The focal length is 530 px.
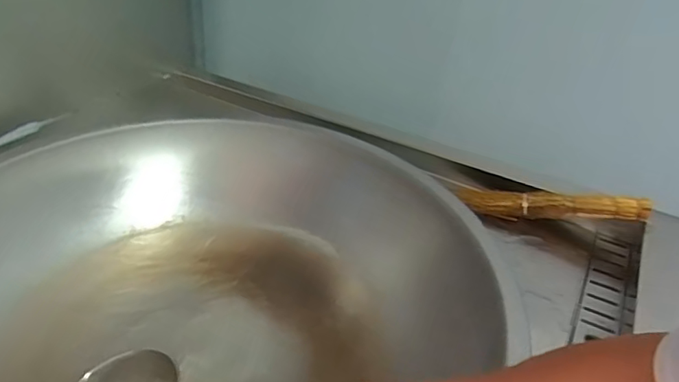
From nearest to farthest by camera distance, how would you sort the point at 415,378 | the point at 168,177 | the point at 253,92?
the point at 415,378, the point at 168,177, the point at 253,92

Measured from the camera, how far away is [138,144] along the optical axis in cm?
106.1

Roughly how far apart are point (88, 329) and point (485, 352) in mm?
666

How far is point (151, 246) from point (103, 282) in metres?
0.111

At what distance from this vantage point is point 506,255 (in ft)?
2.941

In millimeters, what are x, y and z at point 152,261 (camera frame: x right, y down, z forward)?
(-370, 139, 1043)

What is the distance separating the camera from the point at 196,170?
1082 mm

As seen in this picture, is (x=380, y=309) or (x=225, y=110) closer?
(x=380, y=309)

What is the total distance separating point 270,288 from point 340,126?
15.09 inches

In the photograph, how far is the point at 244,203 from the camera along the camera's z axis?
1100mm

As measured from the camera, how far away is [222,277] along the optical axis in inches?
41.36

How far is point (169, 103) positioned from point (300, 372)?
774 millimetres

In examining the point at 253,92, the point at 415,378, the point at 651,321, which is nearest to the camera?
the point at 651,321

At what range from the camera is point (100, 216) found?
40.32 inches

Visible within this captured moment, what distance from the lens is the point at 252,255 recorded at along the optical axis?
41.72 inches

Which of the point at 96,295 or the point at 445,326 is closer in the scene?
the point at 445,326

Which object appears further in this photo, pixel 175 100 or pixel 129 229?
pixel 175 100

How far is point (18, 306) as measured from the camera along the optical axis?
877mm

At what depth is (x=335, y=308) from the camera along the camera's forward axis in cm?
96.8

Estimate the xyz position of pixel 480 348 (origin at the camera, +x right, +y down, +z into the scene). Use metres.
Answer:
(0.210, 0.235, 0.799)

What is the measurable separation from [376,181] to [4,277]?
661mm

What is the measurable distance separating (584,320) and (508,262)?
0.140m

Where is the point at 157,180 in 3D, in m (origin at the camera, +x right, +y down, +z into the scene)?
(-0.374, -0.022, 1.079)
